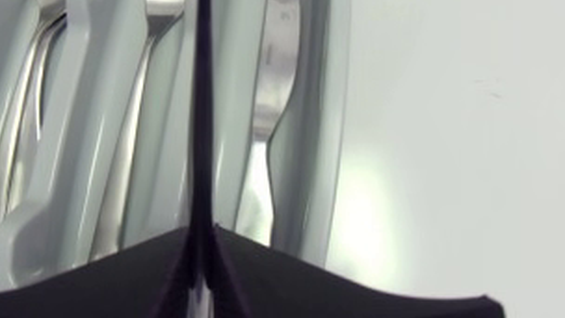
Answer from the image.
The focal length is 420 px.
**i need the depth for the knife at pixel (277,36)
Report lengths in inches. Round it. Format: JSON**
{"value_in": 8}

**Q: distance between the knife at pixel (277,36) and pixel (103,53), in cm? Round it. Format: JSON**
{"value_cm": 9}

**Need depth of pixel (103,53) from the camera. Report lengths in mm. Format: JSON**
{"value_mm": 205}

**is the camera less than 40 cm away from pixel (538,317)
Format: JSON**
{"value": true}

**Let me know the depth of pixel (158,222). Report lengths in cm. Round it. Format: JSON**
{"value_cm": 18}

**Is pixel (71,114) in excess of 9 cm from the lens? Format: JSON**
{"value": true}

